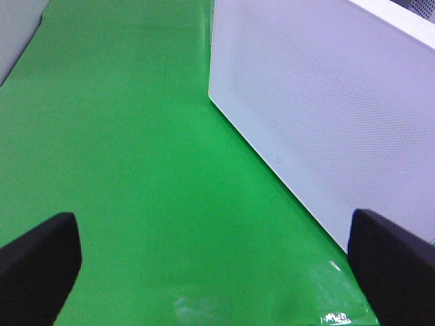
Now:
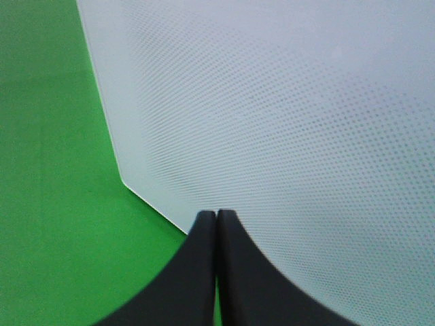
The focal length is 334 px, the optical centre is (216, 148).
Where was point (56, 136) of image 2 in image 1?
[174, 63]
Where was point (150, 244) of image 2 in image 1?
[215, 132]
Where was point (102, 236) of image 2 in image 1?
[190, 120]
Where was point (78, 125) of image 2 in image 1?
[189, 60]
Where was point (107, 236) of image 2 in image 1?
[193, 121]
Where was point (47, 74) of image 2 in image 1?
[176, 24]
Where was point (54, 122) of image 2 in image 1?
[174, 55]
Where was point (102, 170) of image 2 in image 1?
[198, 88]
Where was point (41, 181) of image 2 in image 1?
[162, 85]
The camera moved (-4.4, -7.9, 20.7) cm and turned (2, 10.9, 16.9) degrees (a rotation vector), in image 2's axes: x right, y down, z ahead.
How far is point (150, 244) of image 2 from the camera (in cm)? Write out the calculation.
Match in image 1: (215, 132)
Lens distortion: small
Without the rotation = (215, 132) rotated by (-2, -10.9, -16.9) degrees = (149, 154)
Shift in y = 154 - 244 = -90 px
Pixels from centre = 154 - 148 = 6 px
Depth = (focal length · move down - pixels from centre · move ahead) / shift = (334 · (-7.9) - 6 · 20.7) / (-90) = (-2638.6 - 124.2) / (-90) = -2762.8 / (-90) = 30.7 cm
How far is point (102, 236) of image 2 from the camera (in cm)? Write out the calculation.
Match in image 1: (190, 120)
Lens distortion: small
Without the rotation = (190, 120) rotated by (-2, -10.9, -16.9) degrees = (120, 149)
Shift in y = 149 - 236 = -87 px
Pixels from centre = 149 - 148 = 1 px
Depth = (focal length · move down - pixels from centre · move ahead) / shift = (334 · (-7.9) - 1 · 20.7) / (-87) = (-2638.6 - 20.7) / (-87) = -2659.3 / (-87) = 30.6 cm
